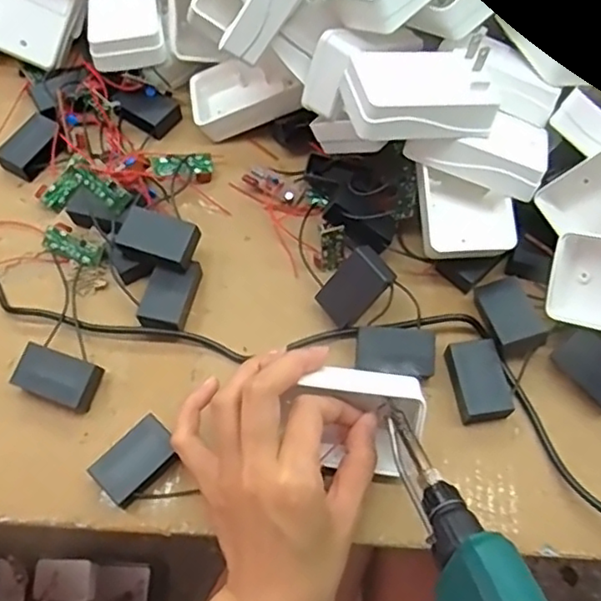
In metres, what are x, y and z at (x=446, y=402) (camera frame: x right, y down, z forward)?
(0.092, 0.064, 0.399)

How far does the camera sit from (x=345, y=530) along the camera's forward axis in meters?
0.337

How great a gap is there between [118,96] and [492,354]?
0.334m

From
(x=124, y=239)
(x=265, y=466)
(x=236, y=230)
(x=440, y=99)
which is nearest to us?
(x=265, y=466)

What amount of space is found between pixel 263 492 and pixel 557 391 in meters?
0.203

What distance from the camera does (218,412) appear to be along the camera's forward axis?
1.103ft

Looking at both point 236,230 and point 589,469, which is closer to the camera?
point 589,469

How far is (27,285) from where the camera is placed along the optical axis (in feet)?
1.421

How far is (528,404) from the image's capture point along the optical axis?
15.58 inches

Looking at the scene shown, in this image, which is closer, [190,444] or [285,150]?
[190,444]

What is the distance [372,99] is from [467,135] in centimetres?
6.9

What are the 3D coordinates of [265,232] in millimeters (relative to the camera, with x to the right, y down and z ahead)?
(-25, -49, 456)

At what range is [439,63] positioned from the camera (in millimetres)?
385

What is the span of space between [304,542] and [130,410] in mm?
147

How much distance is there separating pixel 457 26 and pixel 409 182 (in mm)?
103

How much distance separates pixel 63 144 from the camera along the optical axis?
47.1 cm

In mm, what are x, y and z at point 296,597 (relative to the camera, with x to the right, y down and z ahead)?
(-2, 149, 319)

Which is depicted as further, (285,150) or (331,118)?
(285,150)

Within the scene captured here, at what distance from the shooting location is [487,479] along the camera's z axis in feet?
1.242

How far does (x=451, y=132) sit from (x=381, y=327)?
128mm

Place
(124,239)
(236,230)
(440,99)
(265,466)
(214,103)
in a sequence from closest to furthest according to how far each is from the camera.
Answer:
(265,466) → (440,99) → (124,239) → (236,230) → (214,103)

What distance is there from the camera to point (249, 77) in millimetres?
496

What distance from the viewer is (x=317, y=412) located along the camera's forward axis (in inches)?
13.23
